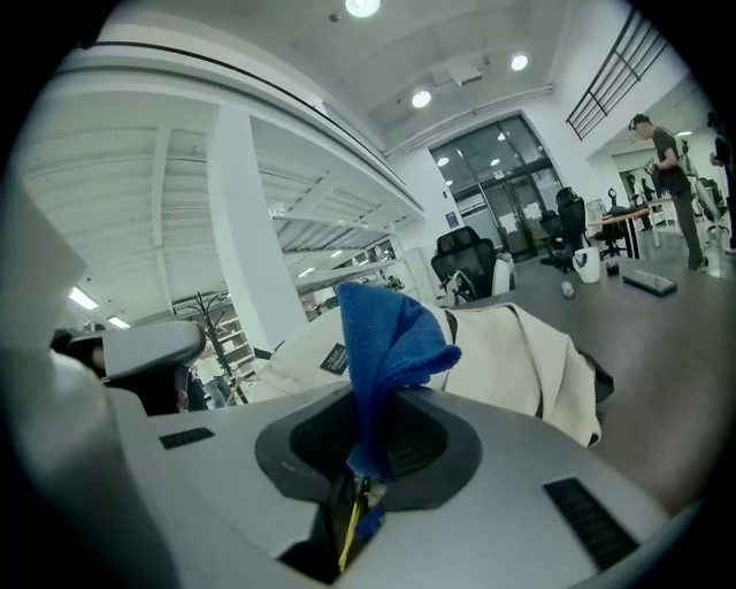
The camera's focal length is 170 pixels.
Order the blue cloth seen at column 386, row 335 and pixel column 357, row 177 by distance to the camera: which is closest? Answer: the blue cloth seen at column 386, row 335
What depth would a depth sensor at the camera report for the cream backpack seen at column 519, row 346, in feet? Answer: 0.6 feet
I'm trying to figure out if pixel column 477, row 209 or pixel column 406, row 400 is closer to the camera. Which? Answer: pixel column 406, row 400
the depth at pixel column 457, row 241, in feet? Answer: 4.2 feet
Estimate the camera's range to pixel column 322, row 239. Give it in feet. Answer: 5.5 feet
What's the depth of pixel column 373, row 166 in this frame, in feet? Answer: 7.6 feet
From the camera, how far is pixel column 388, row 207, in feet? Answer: 13.4 feet
